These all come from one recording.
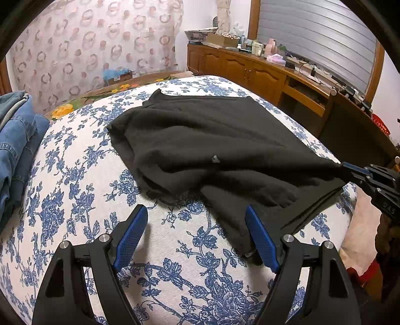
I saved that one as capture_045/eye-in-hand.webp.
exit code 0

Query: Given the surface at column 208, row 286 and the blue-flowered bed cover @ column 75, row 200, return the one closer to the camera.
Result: surface at column 208, row 286
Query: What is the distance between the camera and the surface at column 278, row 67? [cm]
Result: 92.4
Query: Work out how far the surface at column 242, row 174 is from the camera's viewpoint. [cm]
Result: 13.8
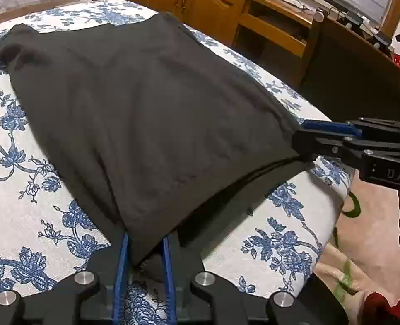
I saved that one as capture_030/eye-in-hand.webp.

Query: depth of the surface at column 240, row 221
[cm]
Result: 15.2
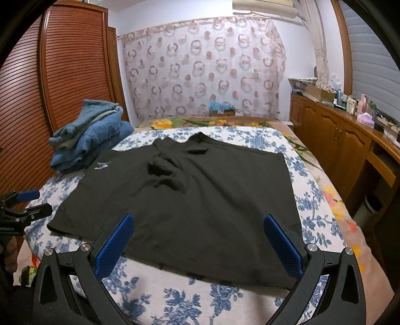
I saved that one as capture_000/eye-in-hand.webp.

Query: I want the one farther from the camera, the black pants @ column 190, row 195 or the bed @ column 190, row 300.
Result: black pants
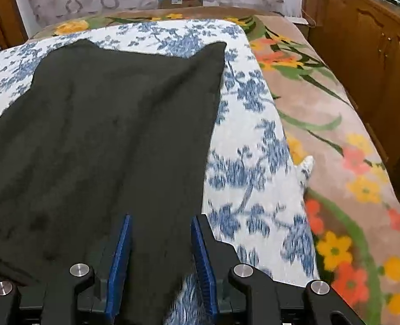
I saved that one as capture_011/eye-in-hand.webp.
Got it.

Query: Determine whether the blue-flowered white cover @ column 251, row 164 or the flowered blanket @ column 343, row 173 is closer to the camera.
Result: blue-flowered white cover
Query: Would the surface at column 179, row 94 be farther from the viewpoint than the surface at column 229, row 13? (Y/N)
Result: N
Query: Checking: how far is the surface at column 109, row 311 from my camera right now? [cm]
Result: 6.6
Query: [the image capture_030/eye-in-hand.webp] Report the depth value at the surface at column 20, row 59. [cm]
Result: 18.0
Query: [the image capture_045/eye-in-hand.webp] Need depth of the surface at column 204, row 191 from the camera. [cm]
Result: 14.1
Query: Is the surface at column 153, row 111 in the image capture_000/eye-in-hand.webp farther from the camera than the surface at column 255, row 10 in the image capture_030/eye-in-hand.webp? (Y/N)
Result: Y
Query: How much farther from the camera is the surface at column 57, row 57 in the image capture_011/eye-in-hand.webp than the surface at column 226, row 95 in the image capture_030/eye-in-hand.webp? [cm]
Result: 6.0
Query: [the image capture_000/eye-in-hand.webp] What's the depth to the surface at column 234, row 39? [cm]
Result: 143.9
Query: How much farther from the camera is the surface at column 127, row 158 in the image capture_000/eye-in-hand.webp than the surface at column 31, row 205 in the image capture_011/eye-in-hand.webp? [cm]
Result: 16.9
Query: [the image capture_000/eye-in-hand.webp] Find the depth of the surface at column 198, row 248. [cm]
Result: 14.6
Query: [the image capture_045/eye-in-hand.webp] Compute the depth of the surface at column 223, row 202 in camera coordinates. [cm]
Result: 13.2
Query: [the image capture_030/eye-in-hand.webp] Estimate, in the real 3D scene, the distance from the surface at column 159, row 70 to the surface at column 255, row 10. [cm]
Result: 118.9
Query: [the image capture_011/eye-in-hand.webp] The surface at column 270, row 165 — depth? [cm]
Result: 18.9
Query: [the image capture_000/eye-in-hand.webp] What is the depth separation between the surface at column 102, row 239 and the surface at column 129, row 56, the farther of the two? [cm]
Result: 159.9
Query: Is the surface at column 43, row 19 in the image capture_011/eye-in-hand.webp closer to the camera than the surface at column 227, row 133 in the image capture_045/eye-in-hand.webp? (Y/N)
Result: N
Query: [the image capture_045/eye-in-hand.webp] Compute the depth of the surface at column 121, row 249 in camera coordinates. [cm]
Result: 6.6
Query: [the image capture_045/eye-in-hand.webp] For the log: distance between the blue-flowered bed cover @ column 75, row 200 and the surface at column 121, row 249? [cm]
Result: 11.5
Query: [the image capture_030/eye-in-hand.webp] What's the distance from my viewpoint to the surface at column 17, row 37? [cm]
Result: 18.6
